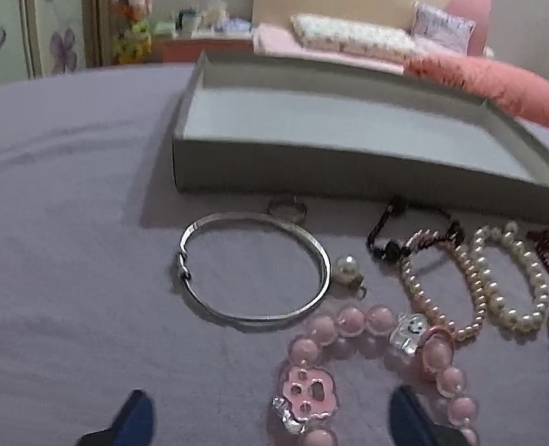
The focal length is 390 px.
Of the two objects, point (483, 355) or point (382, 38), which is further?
point (382, 38)

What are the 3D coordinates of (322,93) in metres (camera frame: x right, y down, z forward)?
(0.047, -0.131, 0.371)

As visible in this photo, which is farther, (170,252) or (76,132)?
(76,132)

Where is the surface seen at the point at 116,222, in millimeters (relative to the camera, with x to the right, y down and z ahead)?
(-82, -2, 191)

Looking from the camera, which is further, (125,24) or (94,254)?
(125,24)

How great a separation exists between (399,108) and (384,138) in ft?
0.312

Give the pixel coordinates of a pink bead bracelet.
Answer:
[322, 338]

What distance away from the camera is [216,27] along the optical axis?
6.044ft

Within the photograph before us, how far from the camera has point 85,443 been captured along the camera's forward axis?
7.0cm

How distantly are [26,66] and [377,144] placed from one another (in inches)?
57.17

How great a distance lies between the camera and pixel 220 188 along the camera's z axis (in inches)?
8.57

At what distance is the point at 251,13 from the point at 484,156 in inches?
80.01

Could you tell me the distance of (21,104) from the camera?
32.8 centimetres

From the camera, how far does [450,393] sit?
130 millimetres

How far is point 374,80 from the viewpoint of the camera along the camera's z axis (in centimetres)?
37.9

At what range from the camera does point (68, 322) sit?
0.140 m

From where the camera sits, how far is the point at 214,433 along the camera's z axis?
0.113 metres

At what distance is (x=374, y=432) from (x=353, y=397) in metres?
0.016
